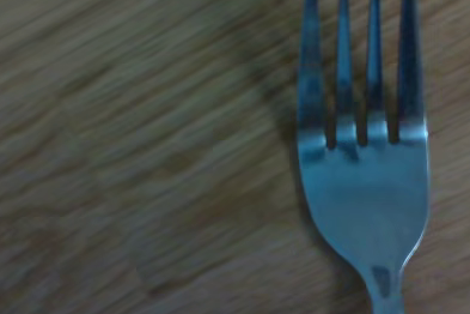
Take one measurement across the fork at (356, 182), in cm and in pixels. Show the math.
Actual size ≈ 2.5 cm
Endpoints: (302, 187), (428, 177)
Size in the image = √((428 − 302)² + (187 − 177)²) = 126 px
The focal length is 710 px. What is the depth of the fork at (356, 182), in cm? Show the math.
Depth = focal length × actual size ÷ size in the image = 710 × 2.5 ÷ 126 = 14.1 cm
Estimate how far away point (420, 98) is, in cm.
14.4
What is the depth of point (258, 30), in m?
0.151
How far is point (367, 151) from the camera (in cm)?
14.3
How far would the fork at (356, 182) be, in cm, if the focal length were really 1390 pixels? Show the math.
Depth = focal length × actual size ÷ size in the image = 1390 × 2.5 ÷ 126 = 27.6 cm
